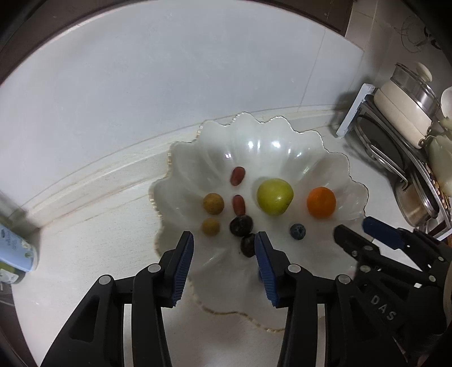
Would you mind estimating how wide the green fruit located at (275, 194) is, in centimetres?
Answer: It's about 4.3 centimetres across.
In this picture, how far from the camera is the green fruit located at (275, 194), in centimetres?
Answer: Close to 20.0 centimetres.
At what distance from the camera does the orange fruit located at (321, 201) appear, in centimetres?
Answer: Around 21.1 centimetres.
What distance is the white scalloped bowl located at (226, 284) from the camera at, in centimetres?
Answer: Close to 15.8 centimetres.
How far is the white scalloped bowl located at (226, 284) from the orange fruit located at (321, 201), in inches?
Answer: Best guess: 6.4 inches.
